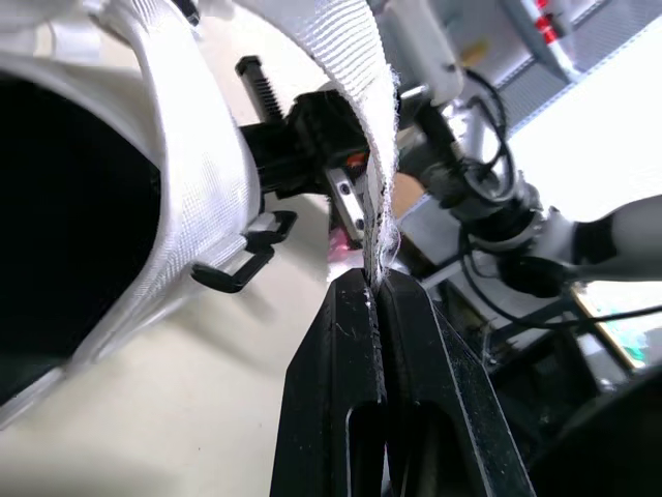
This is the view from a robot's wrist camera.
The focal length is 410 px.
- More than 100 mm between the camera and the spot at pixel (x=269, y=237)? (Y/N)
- Y
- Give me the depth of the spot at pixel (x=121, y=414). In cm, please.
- 13.9 cm
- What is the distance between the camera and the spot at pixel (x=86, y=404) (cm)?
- 13.1 cm
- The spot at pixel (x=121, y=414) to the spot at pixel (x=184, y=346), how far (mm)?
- 41 mm
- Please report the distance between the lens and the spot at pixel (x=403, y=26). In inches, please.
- 7.0 in
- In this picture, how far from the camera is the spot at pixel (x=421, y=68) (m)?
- 0.177 m
